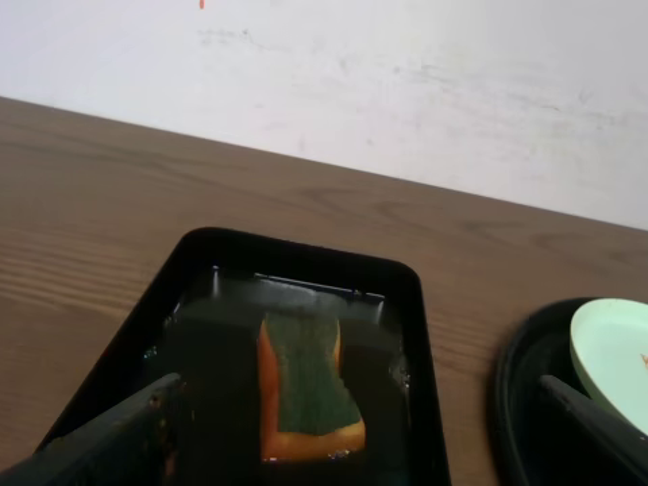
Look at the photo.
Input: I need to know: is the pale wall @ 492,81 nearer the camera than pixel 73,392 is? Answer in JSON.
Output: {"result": false}
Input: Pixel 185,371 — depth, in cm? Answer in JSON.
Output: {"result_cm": 28.5}
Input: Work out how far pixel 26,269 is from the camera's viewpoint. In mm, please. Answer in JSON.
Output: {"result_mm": 344}
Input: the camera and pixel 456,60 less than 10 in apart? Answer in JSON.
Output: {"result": false}
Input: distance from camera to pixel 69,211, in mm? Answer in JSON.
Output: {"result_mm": 415}
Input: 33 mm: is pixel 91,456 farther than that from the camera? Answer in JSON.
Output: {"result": true}
